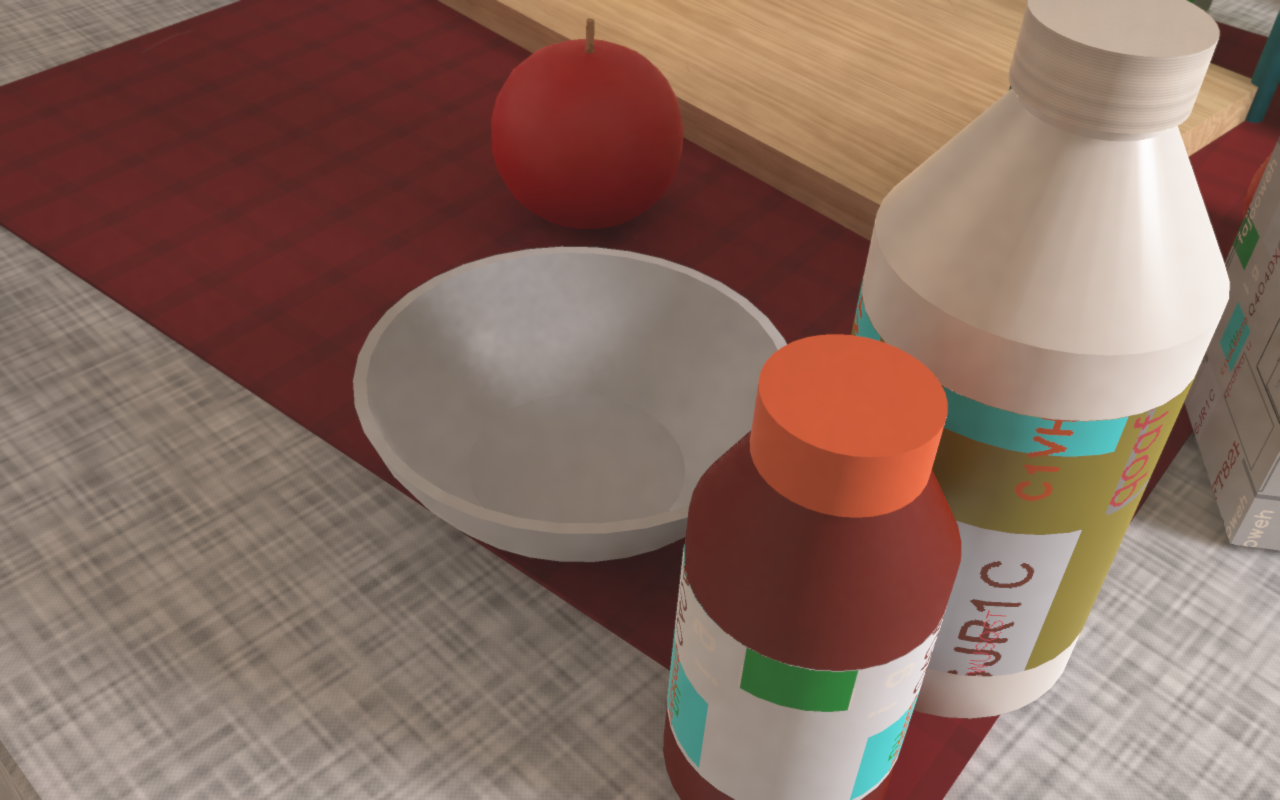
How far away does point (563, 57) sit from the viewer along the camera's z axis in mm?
379

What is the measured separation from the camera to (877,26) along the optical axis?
509 mm

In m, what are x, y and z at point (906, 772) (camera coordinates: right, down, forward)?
(0.056, 0.078, 0.260)

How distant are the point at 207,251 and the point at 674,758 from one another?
23.2 cm

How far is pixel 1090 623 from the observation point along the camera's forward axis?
0.296 metres

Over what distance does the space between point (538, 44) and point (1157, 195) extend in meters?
0.341

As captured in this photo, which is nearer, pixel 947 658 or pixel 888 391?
pixel 888 391

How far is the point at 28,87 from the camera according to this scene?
46.3 centimetres

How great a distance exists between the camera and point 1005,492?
0.227 meters

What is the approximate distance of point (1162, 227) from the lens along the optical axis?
0.671ft

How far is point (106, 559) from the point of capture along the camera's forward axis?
0.295 meters

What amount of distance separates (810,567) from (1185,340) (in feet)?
0.246

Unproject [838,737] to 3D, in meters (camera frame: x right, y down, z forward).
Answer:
(0.035, 0.059, 0.219)

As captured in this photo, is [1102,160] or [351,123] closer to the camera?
[1102,160]

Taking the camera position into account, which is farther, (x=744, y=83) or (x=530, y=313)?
(x=744, y=83)

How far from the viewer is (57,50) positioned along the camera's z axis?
490 millimetres

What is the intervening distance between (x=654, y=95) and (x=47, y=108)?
231 millimetres
